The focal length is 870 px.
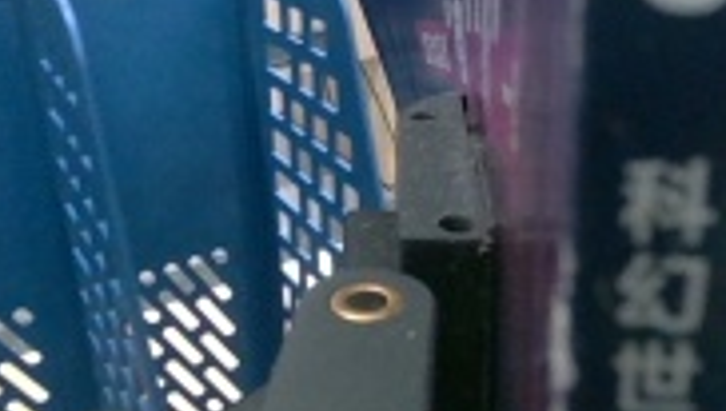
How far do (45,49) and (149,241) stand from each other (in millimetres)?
109

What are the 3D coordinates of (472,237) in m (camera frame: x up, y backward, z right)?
(-0.003, -0.085, 0.011)

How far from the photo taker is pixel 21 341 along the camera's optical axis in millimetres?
352

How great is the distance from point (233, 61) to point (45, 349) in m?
0.136

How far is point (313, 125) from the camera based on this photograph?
316 mm

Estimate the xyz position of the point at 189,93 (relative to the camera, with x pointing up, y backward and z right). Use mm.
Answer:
(45, -347, -69)

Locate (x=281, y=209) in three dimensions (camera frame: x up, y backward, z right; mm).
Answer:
(-1, -365, -34)

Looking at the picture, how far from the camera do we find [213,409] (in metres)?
0.417

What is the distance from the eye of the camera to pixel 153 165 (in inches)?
13.86

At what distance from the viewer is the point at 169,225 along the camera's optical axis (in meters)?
0.367

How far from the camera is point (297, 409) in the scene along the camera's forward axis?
0.065 m

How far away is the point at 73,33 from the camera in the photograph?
235mm

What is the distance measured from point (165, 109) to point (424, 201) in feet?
0.883

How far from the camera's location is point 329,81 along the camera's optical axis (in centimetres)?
29.7

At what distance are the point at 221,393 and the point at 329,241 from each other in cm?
12.3

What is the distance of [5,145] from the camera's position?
1.042ft
